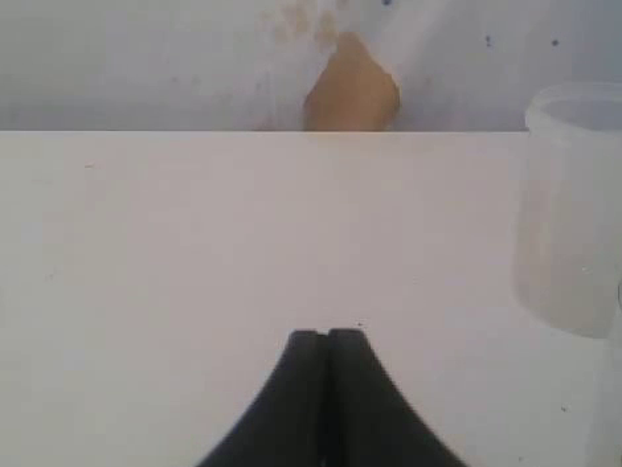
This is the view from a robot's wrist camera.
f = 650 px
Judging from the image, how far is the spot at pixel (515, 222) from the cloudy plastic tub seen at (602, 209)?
approx. 6.2 inches

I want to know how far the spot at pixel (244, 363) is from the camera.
approx. 15.8 inches

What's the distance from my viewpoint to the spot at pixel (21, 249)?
approx. 19.9 inches

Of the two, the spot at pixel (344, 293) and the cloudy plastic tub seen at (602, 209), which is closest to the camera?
the cloudy plastic tub seen at (602, 209)

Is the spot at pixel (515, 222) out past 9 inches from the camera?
yes

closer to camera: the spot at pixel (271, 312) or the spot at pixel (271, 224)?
the spot at pixel (271, 312)

